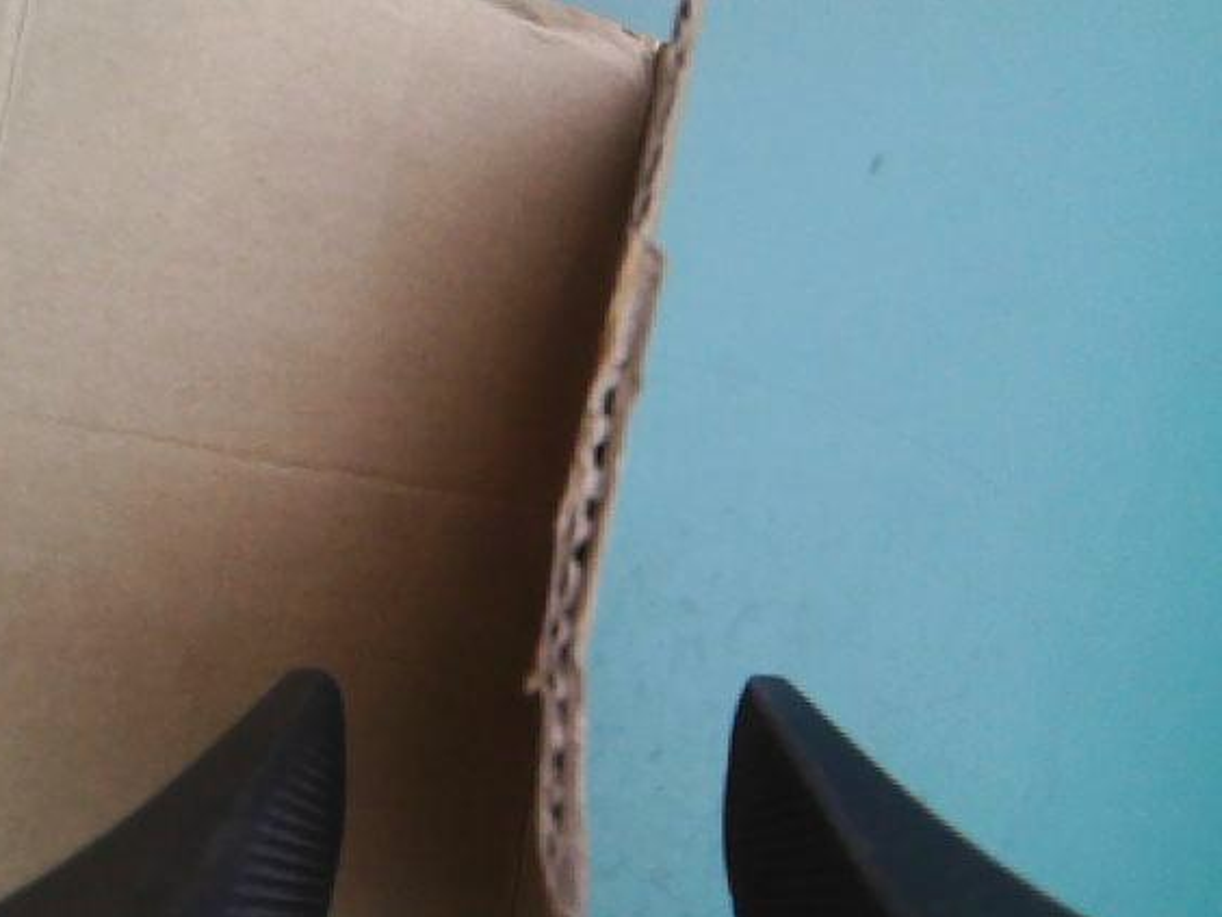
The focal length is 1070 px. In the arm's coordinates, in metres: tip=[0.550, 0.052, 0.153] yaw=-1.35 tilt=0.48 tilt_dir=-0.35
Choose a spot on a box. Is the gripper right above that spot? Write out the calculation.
Box: pixel (300, 274)
Spot straight below the gripper: (432, 669)
Error right in the picture ≈ -0.024 m
Error up in the picture ≈ 0.065 m
Picture right, in the arm's axes = (cos(yaw), sin(yaw)) = (cos(-1.35), sin(-1.35)) = (0.219, -0.976)
Picture up, in the arm's axes = (-sin(yaw), cos(yaw)) = (0.976, 0.219)
Move = error right · picture right + error up · picture up = -0.024 · (0.219, -0.976) + 0.065 · (0.976, 0.219) = (0.058, 0.038) m
Goal = tip + move = (0.550, 0.052) + (0.058, 0.038) = (0.608, 0.090) m
Length of the move = √(0.058² + 0.038²) = 0.069 m
Lined up (within 0.02 m)? 0.069 ≥ 0.02, so no
